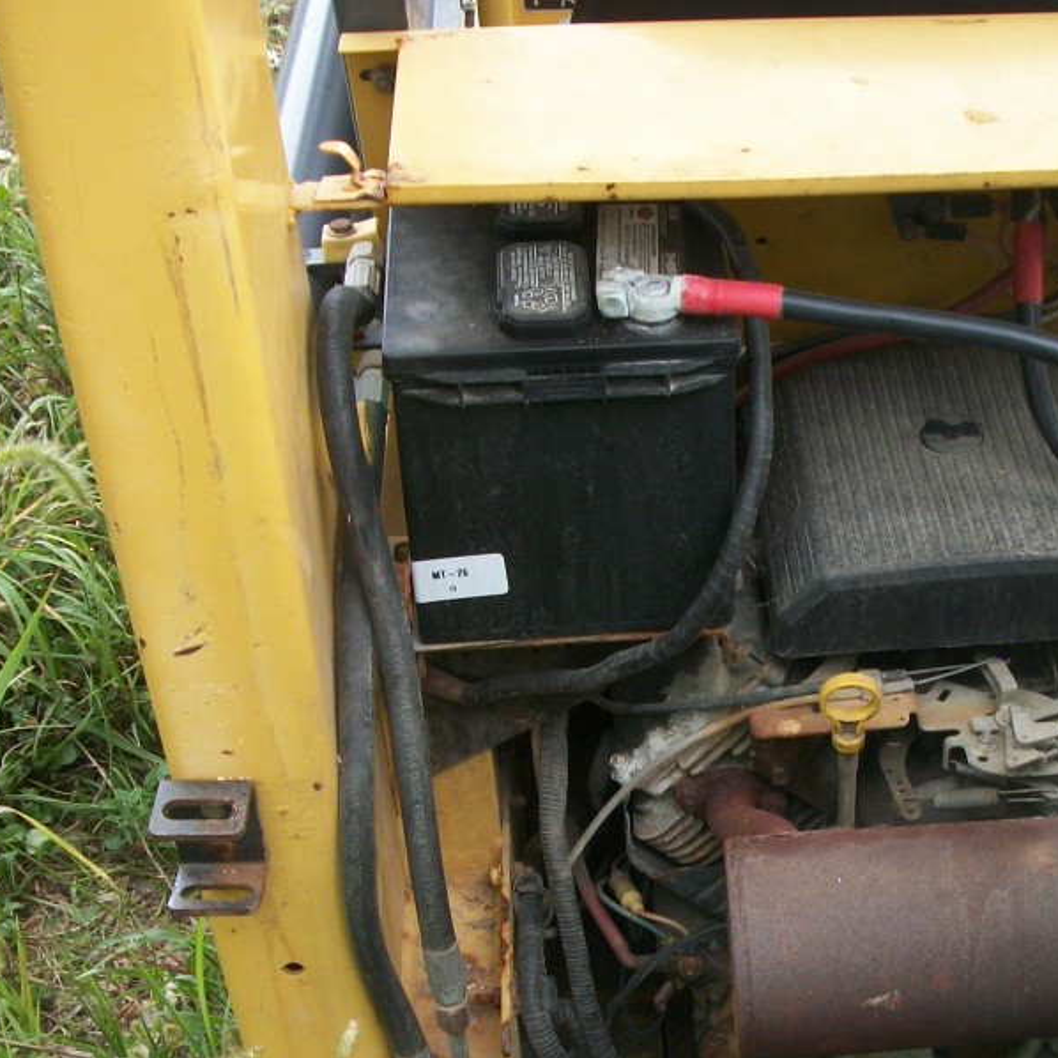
How far into the scene is the rusty exhaust pipe located at (1021, 927), counting from the camera?
4.5 ft
Could you check if the black plastic air filter cover is closer to the camera than 3 ft? (yes/no)
no
Which one is closer to the lens, the hydraulic hose located at (391, 662) or point (18, 503), in this image?
the hydraulic hose located at (391, 662)
camera to point (92, 720) distance pls
6.6 ft
For this image, determine the depth of the battery.
4.4 ft
I want to know how far point (1018, 669) is from the camera.
5.0 ft
Checking: how far is point (825, 529) from my camera right now?
4.8 ft
